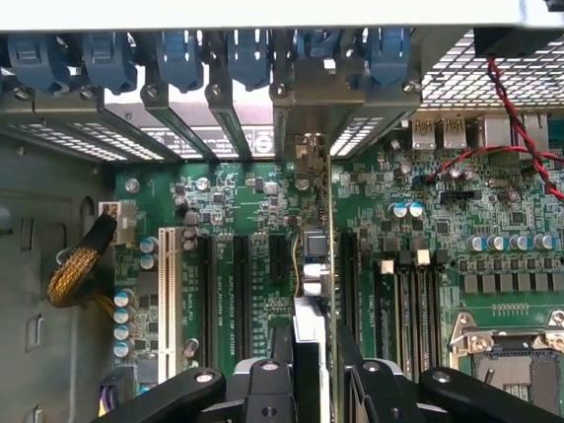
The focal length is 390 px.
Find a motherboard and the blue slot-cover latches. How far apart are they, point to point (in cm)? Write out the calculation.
Motherboard: pixel (432, 216), depth ≈ 22.9 cm
Blue slot-cover latches: pixel (180, 54), depth ≈ 10.8 cm
Difference in the image plane ≈ 12.8 cm
Depth difference = 22.9 - 10.8 = 12.1 cm
Distance = √(difference in the image plane² + depth difference²) = √(12.8² + 12.1²) = 17.6 cm
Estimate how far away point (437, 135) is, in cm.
22.1
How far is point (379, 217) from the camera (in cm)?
22.9
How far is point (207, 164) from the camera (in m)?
0.23
